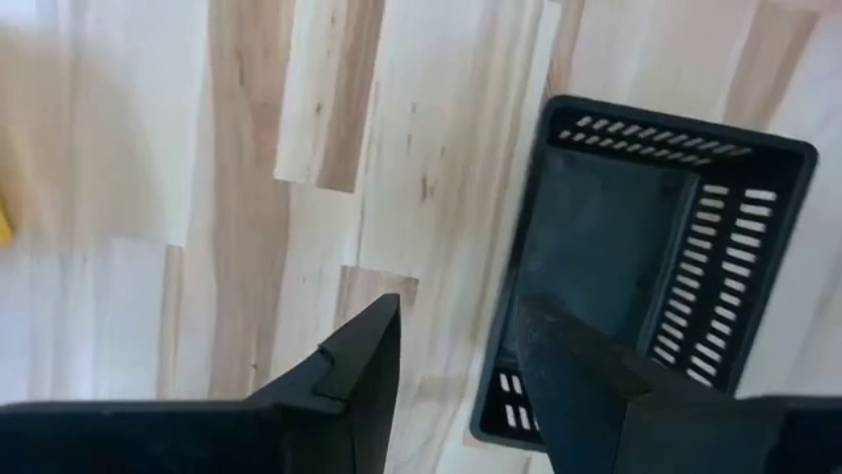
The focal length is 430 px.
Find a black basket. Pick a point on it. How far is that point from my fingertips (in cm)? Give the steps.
Where the fingertips would meet: pixel (463, 315), depth ~ 11.0 cm
Black basket: pixel (705, 179), depth ~ 21.6 cm
Forward = object depth - fingertip depth = 21.6 - 11.0 = 10.6 cm
Right of the fingertips ~ 13.4 cm
Down from the fingertips ~ -5.0 cm
Distance = sqrt(forward**2 + right**2 + down**2) = sqrt(10.6**2 + 13.4**2 + (-5.0)**2) = 17.8 cm
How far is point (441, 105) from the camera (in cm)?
22.1
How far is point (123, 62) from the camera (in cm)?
21.9
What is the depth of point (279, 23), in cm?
21.5
